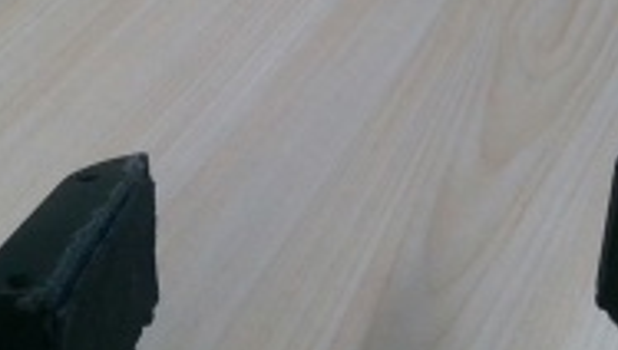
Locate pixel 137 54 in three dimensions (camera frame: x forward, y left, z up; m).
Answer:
(0.212, 0.051, 0.036)

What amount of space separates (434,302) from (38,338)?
0.399 feet

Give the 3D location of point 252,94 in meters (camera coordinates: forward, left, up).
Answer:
(0.206, 0.016, 0.023)

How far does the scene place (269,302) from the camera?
0.171m

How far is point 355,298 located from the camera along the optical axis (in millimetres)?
173

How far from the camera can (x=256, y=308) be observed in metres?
0.170

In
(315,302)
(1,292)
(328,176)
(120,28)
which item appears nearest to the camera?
(1,292)

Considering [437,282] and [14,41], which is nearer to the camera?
[437,282]

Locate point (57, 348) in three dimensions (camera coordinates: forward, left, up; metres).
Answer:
(0.068, 0.024, -0.016)

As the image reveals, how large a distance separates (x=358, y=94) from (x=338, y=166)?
27 mm

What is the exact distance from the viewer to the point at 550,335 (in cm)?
17.1

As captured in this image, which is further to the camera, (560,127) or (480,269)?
(560,127)

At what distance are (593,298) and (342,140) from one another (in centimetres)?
7.7

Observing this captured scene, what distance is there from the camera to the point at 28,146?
0.626ft

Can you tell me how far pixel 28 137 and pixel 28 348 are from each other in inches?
5.39

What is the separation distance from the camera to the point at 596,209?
19.2 cm

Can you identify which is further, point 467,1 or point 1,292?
point 467,1

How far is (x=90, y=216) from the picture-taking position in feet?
0.269

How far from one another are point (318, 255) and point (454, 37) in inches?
3.54

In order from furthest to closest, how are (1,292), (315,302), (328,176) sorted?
(328,176) → (315,302) → (1,292)

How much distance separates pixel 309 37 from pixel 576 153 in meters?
0.086

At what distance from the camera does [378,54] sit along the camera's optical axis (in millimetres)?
219

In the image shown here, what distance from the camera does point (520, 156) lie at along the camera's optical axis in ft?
0.658
